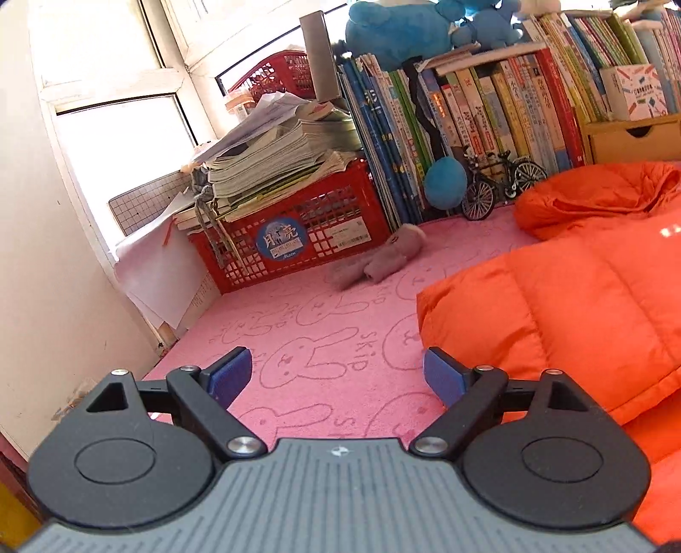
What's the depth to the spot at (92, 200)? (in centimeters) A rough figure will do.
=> 42 cm
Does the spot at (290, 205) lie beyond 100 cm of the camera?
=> no
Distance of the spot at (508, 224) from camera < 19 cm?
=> no
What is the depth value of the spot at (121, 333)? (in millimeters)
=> 411 mm
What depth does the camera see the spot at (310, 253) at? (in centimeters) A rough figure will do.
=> 54 cm
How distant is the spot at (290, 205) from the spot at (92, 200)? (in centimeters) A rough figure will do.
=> 36 cm
